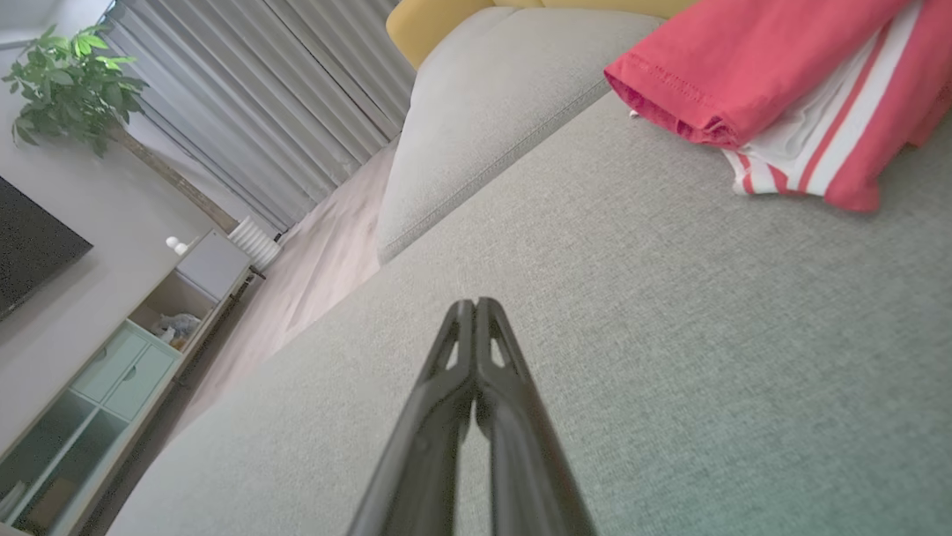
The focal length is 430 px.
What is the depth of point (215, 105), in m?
3.43
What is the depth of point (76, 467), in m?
1.72
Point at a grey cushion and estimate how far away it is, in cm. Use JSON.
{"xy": [476, 138], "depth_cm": 64.7}
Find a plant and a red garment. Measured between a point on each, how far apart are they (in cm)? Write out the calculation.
Plant: pixel (80, 94), depth ≈ 257.8 cm
Red garment: pixel (882, 12), depth ≈ 15.7 cm
Offset in the image plane ≈ 276.2 cm
Depth offset = 257.8 − 15.7 = 242.1 cm
Total distance = √(offset in the image plane² + depth offset²) = √(276.2² + 242.1²) = 367.3 cm
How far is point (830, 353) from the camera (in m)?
0.14
